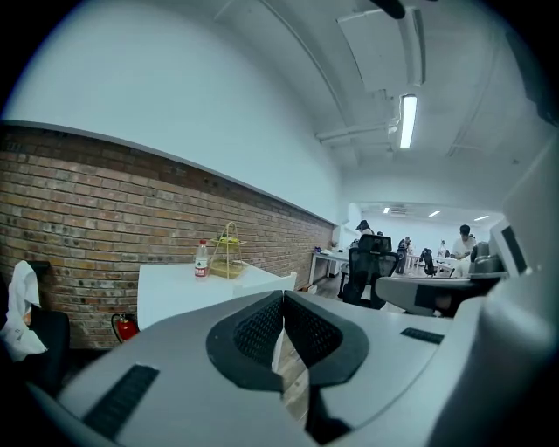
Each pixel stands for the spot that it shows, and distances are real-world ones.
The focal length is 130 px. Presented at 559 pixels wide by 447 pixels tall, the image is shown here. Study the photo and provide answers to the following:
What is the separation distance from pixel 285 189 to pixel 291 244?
794mm

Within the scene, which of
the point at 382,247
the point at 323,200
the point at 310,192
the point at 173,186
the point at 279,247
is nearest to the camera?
the point at 173,186

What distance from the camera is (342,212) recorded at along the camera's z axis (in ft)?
10.413

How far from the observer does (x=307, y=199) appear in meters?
1.845

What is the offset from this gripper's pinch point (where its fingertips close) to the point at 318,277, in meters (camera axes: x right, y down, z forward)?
(0.843, 1.099, 2.696)

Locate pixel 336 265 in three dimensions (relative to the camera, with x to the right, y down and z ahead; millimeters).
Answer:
(1482, 1051, 3259)

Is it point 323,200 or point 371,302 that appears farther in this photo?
point 323,200

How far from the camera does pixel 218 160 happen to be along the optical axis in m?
0.829

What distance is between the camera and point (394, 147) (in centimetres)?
182.9

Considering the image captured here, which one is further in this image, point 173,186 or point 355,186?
point 355,186

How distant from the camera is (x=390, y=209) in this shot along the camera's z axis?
15.081 ft

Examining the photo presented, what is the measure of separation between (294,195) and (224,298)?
134.0cm

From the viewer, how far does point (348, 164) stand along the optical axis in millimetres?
3033

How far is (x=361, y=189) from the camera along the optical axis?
9.580 feet

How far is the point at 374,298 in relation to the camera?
1079 millimetres

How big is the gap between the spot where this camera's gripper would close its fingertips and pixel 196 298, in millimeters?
570

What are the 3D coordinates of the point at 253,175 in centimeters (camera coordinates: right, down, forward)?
(-23.1, -44.1, 108.1)

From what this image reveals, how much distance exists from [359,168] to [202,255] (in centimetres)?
377.4

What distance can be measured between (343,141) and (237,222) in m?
2.643

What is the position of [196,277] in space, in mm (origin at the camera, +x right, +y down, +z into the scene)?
(-437, 267, 599)

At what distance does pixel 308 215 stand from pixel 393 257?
1399 mm

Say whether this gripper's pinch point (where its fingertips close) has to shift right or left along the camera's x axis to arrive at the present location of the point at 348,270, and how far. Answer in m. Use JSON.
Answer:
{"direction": "right", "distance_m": 0.862}

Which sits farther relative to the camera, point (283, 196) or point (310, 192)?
point (310, 192)

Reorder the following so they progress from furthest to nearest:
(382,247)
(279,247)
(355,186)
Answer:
(355,186) > (279,247) > (382,247)

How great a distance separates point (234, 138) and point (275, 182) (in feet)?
1.869

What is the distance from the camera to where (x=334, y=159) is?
2.720 metres

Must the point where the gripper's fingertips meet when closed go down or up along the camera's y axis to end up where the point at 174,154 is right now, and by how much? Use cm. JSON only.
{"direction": "up", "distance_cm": 48.1}
